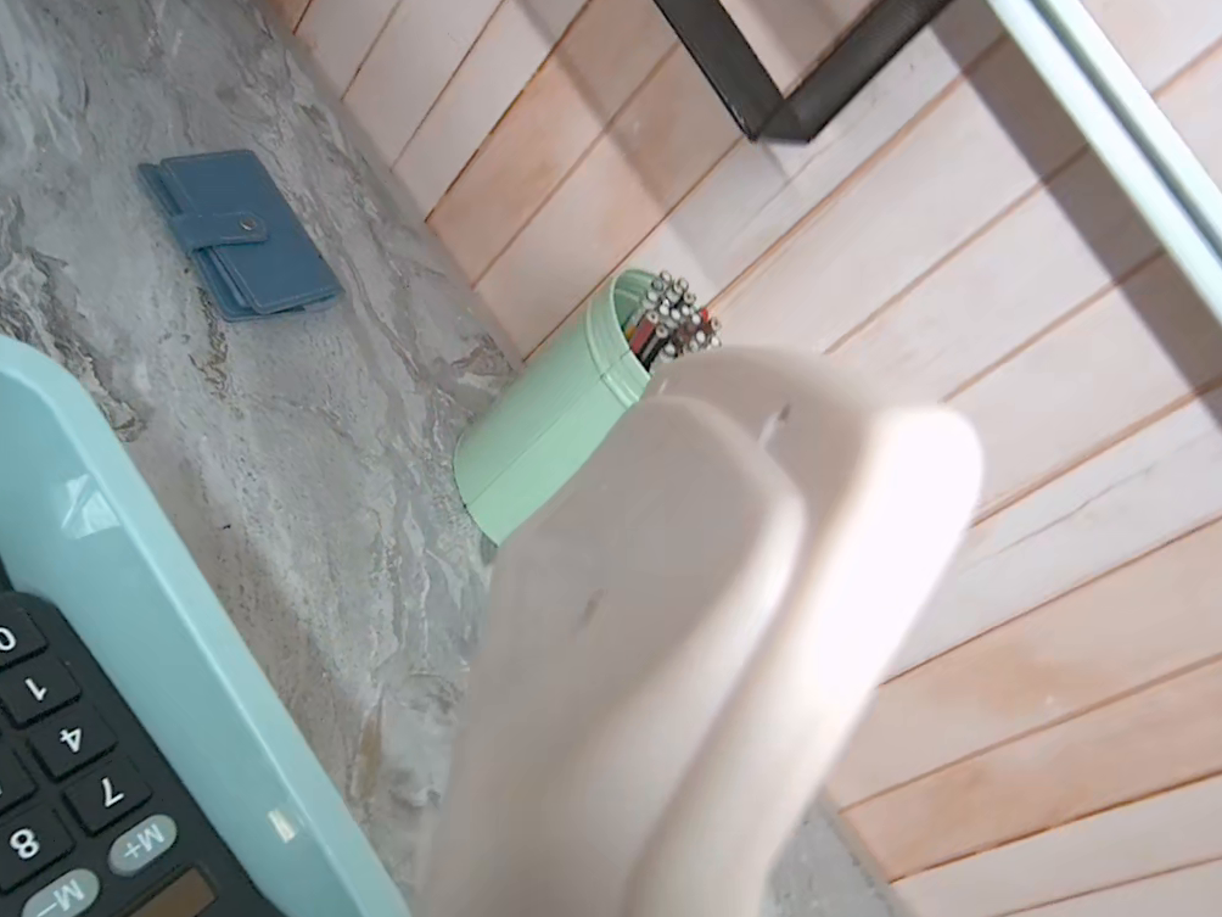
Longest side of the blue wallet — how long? 108 mm.
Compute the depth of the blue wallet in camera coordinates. 489 mm.
